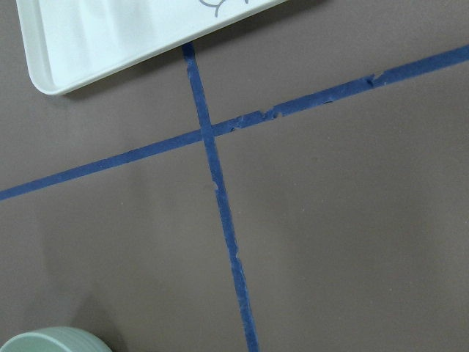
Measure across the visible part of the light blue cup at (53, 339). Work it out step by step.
True span ≈ 7.4 cm
Endpoints: (10, 339), (99, 339)
Span in pixels = 99 − 10 = 89 px
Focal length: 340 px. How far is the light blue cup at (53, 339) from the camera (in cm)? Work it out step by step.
Depth = focal length × true span ÷ span in pixels = 340 × 7.4 ÷ 89 = 28.3 cm
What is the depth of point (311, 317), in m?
0.257
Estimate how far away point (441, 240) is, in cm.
22.5
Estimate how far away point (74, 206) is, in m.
0.336
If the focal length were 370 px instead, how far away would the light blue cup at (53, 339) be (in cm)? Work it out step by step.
Depth = focal length × true span ÷ span in pixels = 370 × 7.4 ÷ 89 = 30.8 cm
